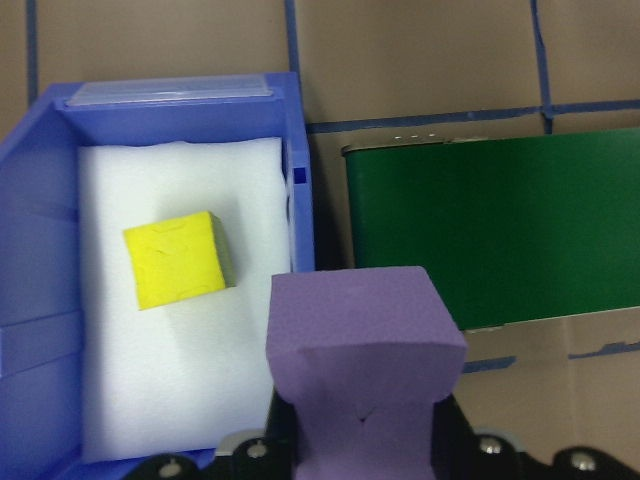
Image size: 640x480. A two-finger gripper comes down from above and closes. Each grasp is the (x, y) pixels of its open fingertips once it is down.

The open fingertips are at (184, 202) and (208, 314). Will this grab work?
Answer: Yes

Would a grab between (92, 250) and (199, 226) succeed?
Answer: No

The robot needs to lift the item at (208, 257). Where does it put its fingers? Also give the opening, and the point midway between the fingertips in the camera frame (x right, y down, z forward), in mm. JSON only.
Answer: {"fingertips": [[130, 273], [236, 249]], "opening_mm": 82, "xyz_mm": [-107, 16, 355]}

